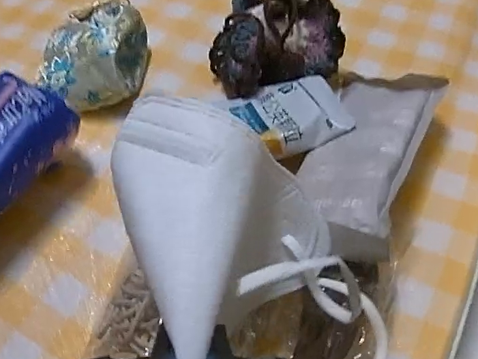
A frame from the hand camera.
true width of the small foil wrapper at pixel 95,63: 0.077 m
the small foil wrapper at pixel 95,63 z distance from camera: 0.302 m
